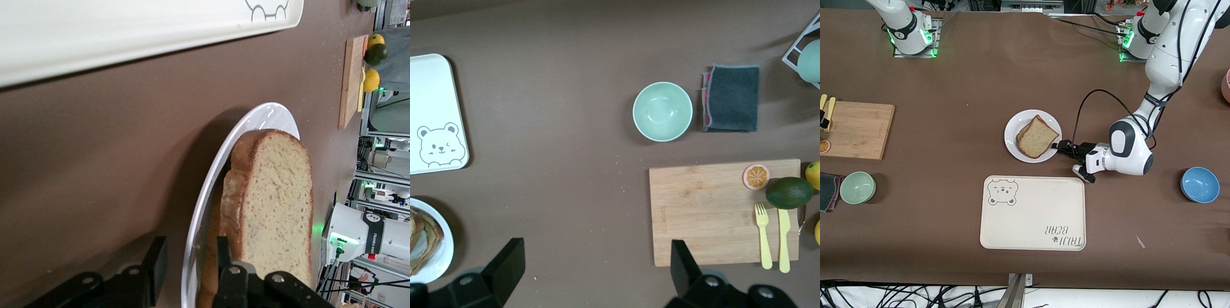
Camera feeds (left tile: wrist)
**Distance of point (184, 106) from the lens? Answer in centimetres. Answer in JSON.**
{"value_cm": 16.8}

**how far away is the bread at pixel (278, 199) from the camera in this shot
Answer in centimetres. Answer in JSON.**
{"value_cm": 19.1}

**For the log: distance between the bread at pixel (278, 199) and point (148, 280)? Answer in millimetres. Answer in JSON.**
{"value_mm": 114}

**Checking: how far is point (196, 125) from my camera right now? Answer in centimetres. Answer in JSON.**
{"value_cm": 18.0}

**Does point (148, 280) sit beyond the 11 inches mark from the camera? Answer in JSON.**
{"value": false}

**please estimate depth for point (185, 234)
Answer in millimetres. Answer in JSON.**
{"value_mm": 187}

